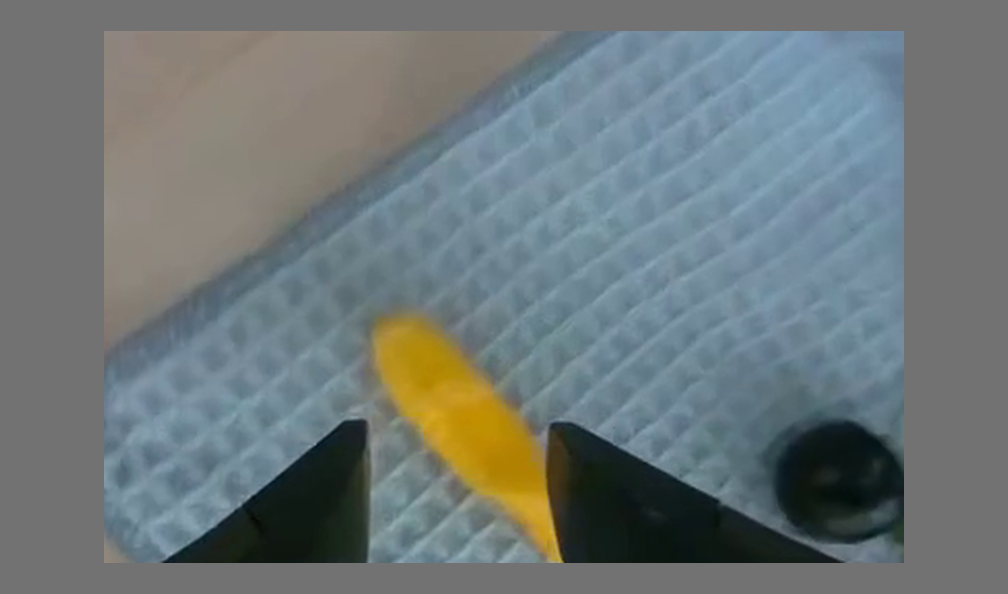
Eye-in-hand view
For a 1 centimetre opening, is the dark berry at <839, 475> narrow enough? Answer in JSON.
{"estimate": false}
